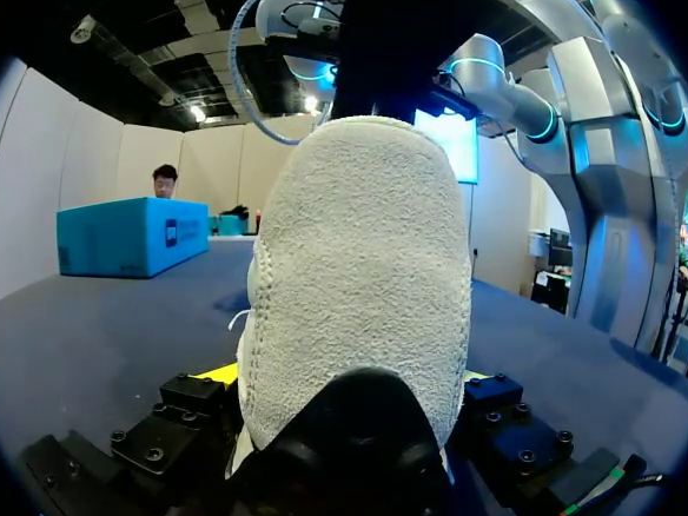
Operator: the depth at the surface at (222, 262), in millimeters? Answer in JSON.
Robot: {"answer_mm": 512}
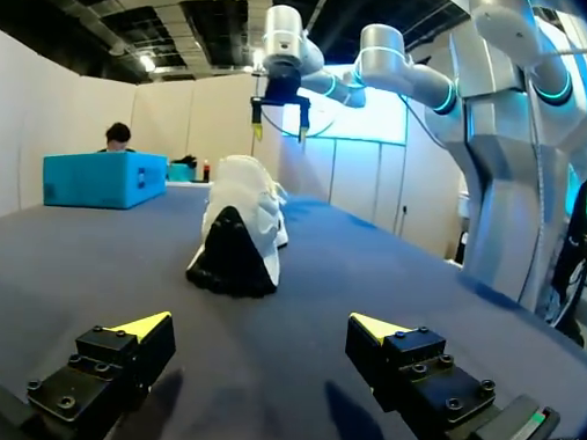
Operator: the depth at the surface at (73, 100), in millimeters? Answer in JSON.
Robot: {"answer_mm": 1501}
